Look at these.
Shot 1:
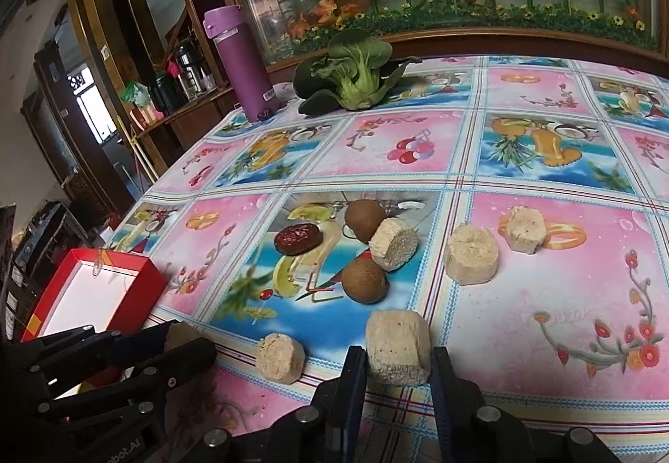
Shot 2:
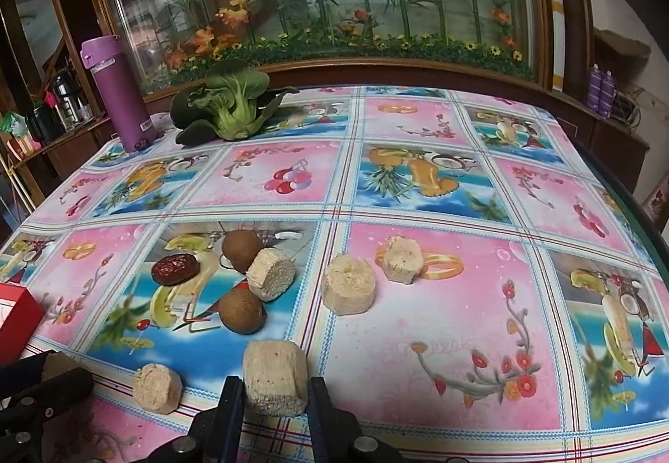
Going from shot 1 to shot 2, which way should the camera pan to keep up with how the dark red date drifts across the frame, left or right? left
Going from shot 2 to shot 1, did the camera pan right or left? left
